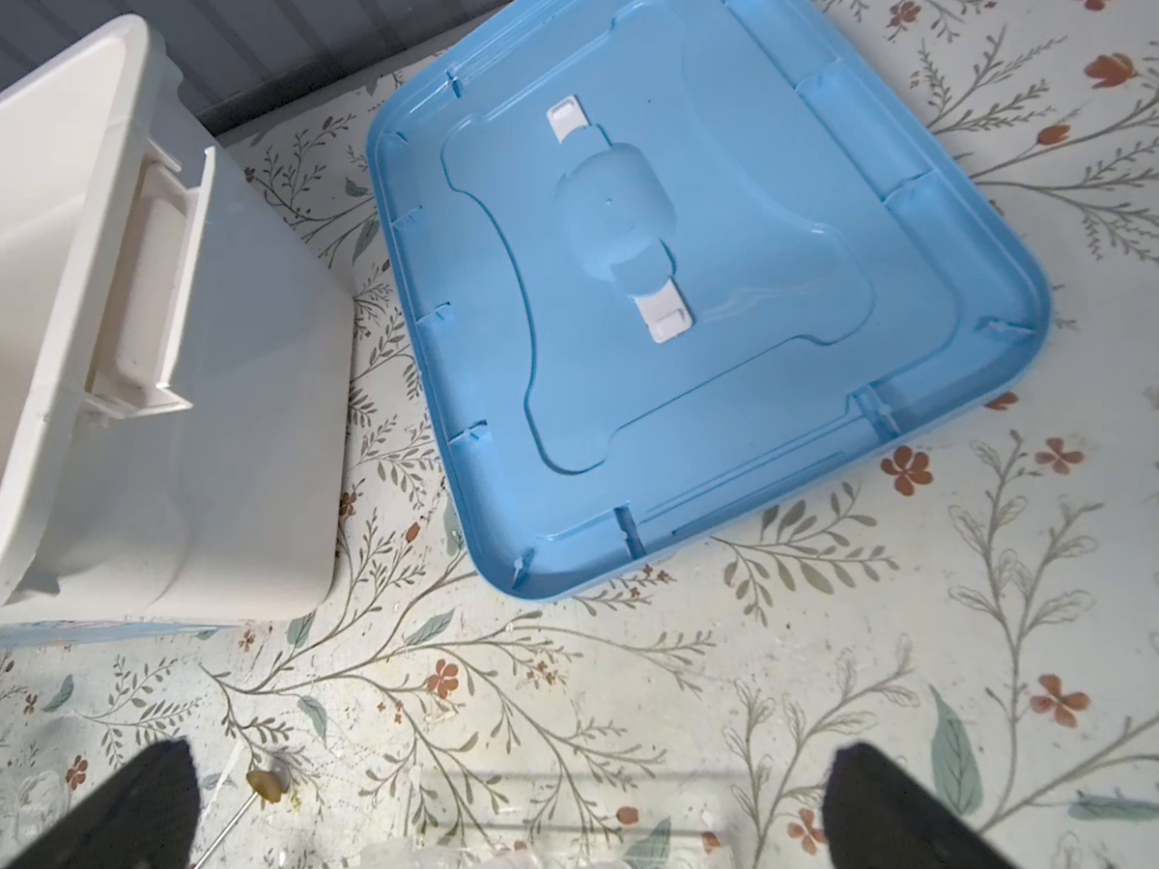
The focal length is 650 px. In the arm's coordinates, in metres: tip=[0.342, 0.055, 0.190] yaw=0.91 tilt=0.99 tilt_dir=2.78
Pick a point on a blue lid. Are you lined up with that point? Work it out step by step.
Blue lid: pixel (716, 285)
Spot straight below the gripper: (704, 759)
Error right in the image: about 0.032 m
Error up in the image: about 0.181 m
Image right, in the arm's axes = (cos(yaw), sin(yaw)) = (cos(0.91), sin(0.91)) = (0.614, 0.790)
Image up, in the arm's axes = (-sin(yaw), cos(yaw)) = (-0.790, 0.614)
Move = error right * image right + error up * image up = 0.032 * (0.614, 0.790) + 0.181 * (-0.790, 0.614) = (-0.123, 0.136) m
Goal = tip + move = (0.342, 0.055) + (-0.123, 0.136) = (0.219, 0.191) m
Length of the move = sqrt((-0.123)^2 + 0.136^2) = 0.183 m
Lined up (within 0.02 m)? 0.183 >= 0.02, so no
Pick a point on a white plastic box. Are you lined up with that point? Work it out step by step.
White plastic box: pixel (14, 498)
Spot straight below the gripper: (704, 759)
Error right in the image: about -0.154 m
Error up in the image: about 0.065 m
Image right, in the arm's axes = (cos(yaw), sin(yaw)) = (cos(0.91), sin(0.91)) = (0.614, 0.790)
Image up, in the arm's axes = (-sin(yaw), cos(yaw)) = (-0.790, 0.614)
Move = error right * image right + error up * image up = -0.154 * (0.614, 0.790) + 0.065 * (-0.790, 0.614) = (-0.146, -0.082) m
Goal = tip + move = (0.342, 0.055) + (-0.146, -0.082) = (0.196, -0.027) m
Length of the move = sqrt((-0.146)^2 + (-0.082)^2) = 0.167 m
Lined up (within 0.02 m)? 0.167 >= 0.02, so no
